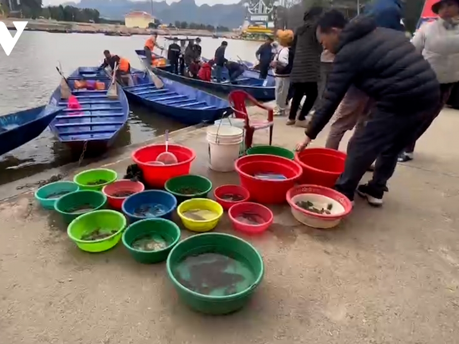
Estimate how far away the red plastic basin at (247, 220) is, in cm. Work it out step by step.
Edge pixels: (228, 216), (273, 216)
Actual size ≈ 37.5 cm
Size in the image = 273 - 228 = 45 px
Focal length ≈ 340 px
Depth = focal length × actual size / size in the image = 340 × 37.5 / 45 = 283.3 cm
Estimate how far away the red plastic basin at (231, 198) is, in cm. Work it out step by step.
Edge pixels: (216, 201), (244, 188)
Actual size ≈ 29.0 cm
Size in the image = √((244 - 216)² + (201 - 188)²) = 31 px
Depth = focal length × actual size / size in the image = 340 × 29.0 / 31 = 318.1 cm
